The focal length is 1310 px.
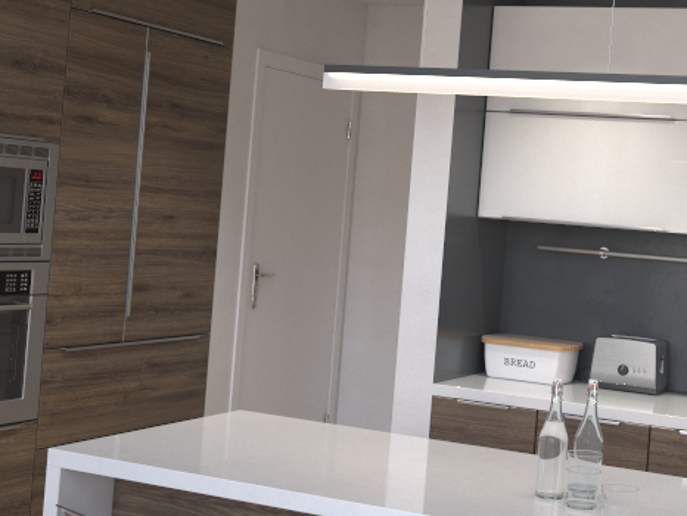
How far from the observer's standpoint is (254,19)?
19.3ft

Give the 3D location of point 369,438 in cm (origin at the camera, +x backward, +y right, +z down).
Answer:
(-351, 7, 48)

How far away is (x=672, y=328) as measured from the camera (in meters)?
4.84

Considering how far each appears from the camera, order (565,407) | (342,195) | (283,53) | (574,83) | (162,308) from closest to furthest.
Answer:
(574,83), (565,407), (162,308), (283,53), (342,195)

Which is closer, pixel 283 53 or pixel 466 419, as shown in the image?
pixel 466 419

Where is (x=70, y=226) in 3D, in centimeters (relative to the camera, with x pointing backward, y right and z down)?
(-497, -100, -12)

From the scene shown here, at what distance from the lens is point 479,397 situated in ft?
15.0

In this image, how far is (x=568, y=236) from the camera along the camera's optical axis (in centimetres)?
504

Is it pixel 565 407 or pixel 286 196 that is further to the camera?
pixel 286 196

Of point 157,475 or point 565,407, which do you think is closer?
point 157,475

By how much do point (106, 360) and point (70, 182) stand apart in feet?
2.43

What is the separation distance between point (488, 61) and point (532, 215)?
24.0 inches

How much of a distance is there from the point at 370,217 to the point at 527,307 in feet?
6.00

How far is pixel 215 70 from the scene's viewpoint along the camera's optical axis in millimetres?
5679

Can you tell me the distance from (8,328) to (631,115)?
7.36 meters

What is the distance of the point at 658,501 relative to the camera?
2928 millimetres

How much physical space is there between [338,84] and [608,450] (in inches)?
70.3

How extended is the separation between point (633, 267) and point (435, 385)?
0.92 meters

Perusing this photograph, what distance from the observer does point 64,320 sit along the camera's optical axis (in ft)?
16.4

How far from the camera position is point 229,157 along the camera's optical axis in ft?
19.1

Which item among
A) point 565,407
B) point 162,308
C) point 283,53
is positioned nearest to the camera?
point 565,407

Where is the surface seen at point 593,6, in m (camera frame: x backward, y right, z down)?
(-4.98, 0.97, -0.98)

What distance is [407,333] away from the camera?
4.71 m
